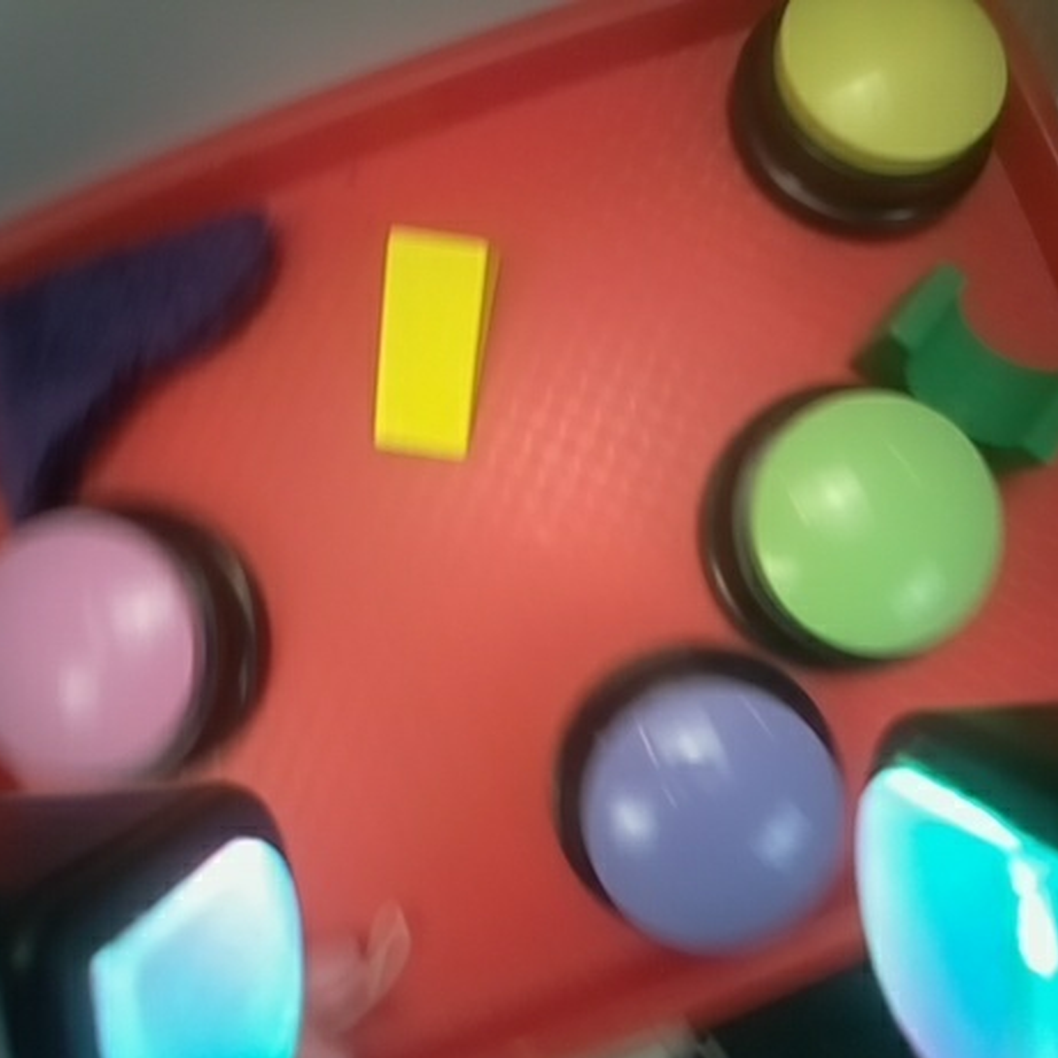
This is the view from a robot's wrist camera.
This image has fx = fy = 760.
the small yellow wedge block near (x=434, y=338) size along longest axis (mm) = 64
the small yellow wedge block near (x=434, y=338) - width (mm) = 30
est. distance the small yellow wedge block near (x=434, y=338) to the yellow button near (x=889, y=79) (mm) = 150
